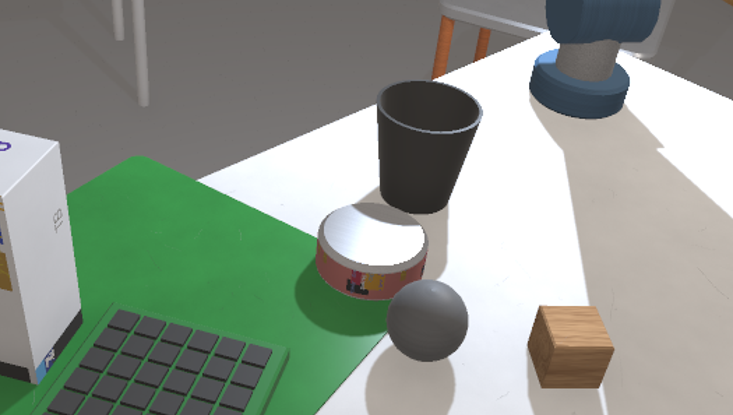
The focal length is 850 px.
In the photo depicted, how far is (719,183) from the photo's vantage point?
82.7cm

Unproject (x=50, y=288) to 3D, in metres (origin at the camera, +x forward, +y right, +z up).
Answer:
(0.528, -0.198, -0.051)

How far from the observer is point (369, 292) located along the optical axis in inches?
24.68

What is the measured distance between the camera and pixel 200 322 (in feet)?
1.969

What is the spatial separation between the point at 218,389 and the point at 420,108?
0.330 metres

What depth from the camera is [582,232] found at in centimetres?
73.9

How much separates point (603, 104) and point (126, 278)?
1.723 feet

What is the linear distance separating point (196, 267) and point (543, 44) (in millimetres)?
582

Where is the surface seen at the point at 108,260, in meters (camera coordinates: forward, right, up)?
(0.642, -0.196, -0.040)

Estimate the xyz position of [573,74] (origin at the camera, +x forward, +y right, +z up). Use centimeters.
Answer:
(89.8, 21.7, 13.9)

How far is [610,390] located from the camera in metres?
0.592

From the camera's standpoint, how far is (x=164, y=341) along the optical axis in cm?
56.1

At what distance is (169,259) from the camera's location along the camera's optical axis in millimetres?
651

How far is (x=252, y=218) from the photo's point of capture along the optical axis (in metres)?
0.702

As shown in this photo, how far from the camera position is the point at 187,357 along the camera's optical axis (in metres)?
0.550
